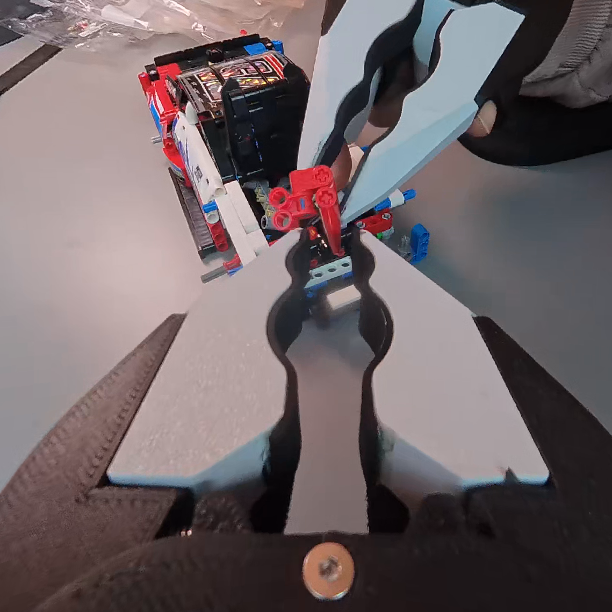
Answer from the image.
<question>Figure out whether point 397,312 or point 369,258 is nearer the camera. Answer in JSON.</question>
<answer>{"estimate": "point 397,312"}</answer>
<question>Say the depth of point 101,24. In centimeters, please. Answer in JSON.</question>
<answer>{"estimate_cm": 47.8}</answer>
<question>Which is nearer to us in this shot, point 186,464 or point 345,26? Answer in JSON.</question>
<answer>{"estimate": "point 186,464"}</answer>
<question>depth from camera for point 407,473
In centimeters, please. Answer in JSON.</question>
<answer>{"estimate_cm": 7.0}</answer>
<question>the depth at point 38,11 in centimeters? Answer in JSON.</question>
<answer>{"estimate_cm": 52.3}</answer>
<question>Between point 407,473 and point 397,312, what's the distance in centimeters? Answer in JSON.</question>
<answer>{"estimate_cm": 3.6}</answer>
